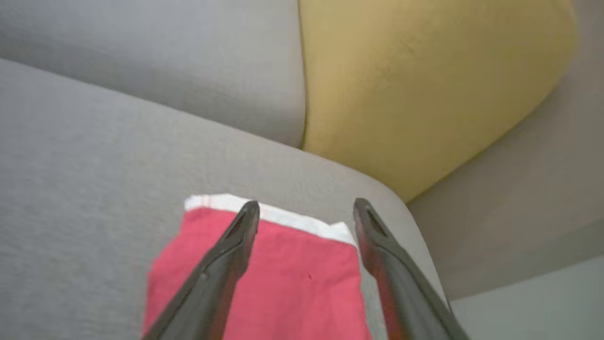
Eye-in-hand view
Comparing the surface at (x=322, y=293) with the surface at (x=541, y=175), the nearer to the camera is the surface at (x=322, y=293).
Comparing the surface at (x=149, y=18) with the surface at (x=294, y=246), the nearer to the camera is the surface at (x=294, y=246).
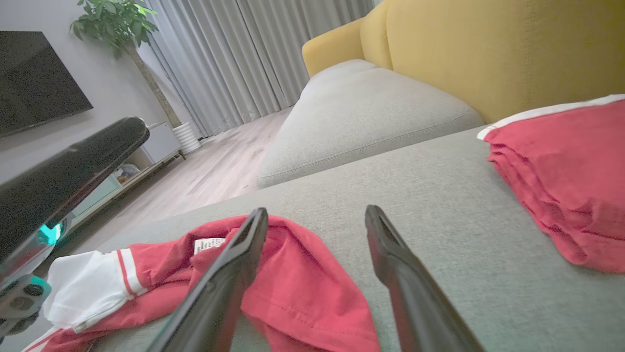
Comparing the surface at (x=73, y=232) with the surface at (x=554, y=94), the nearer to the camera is the surface at (x=554, y=94).
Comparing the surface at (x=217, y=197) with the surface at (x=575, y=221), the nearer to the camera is the surface at (x=575, y=221).
